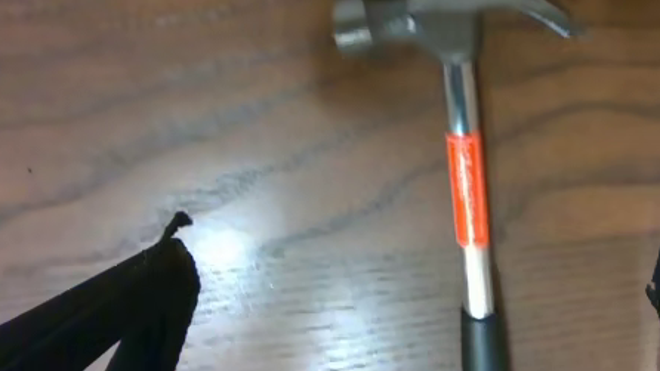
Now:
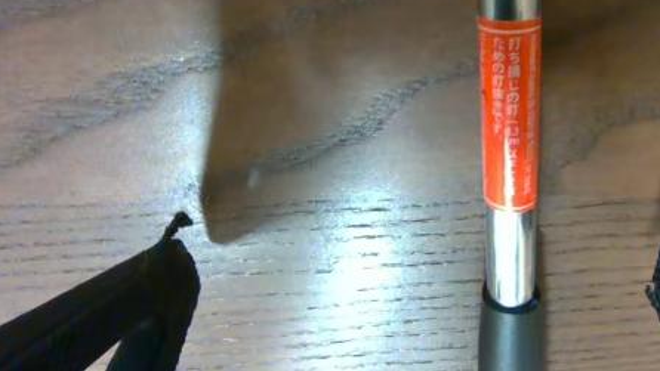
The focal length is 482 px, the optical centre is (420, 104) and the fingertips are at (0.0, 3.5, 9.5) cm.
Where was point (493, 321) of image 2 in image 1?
[469, 328]
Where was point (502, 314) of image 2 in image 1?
[474, 322]
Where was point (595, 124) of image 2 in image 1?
[524, 195]
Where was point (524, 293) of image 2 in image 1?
[488, 308]
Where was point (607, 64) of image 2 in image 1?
[525, 156]
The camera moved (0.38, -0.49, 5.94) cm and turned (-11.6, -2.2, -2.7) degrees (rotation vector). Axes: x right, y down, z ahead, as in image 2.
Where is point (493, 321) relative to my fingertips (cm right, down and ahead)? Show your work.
In image 1: (469, 328)
Lens distortion: small
With the camera's turn undone = (469, 328) rotated by (11.6, 2.2, 2.7) degrees = (476, 221)
Shift in y = 221 - 321 = -100 px
Pixels from centre = 221 - 104 = 117 px
Depth = (focal length * move down - pixels from centre * move ahead) / shift = (482 * (-0.49) - 117 * 5.94) / (-100) = (-236.18 - 694.98) / (-100) = -931.16 / (-100) = 9.3 cm
Right of the camera = (x - centre x) * depth / focal length = (493 - 420) * 9.3 / 482 = 1.4 cm
Down from the camera = (y - centre y) * depth / focal length = (321 - 104) * 9.3 / 482 = 4.2 cm
From the fingertips = (right, down, depth) - fingertips = (1.4, 4.2, 9.3) - (0.0, 3.5, 9.5) = (1.4, 0.7, -0.2) cm
Between the fingers? yes
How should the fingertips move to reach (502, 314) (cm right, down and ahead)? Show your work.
In image 1: (474, 322)
Lens distortion: small
With the camera's turn undone = (474, 322) rotated by (11.6, 2.2, 2.7) degrees = (481, 216)
Shift in y = 216 - 314 = -98 px
Pixels from centre = 216 - 104 = 112 px
Depth = (focal length * move down - pixels from centre * move ahead) / shift = (482 * (-0.49) - 112 * 5.94) / (-98) = (-236.18 - 665.28) / (-98) = -901.46 / (-98) = 9.2 cm
Right of the camera = (x - centre x) * depth / focal length = (502 - 420) * 9.2 / 482 = 1.6 cm
Down from the camera = (y - centre y) * depth / focal length = (314 - 104) * 9.2 / 482 = 4.0 cm
From the fingertips = (right, down, depth) - fingertips = (1.6, 4.0, 9.2) - (0.0, 3.5, 9.5) = (1.6, 0.5, -0.3) cm
Between the fingers? yes
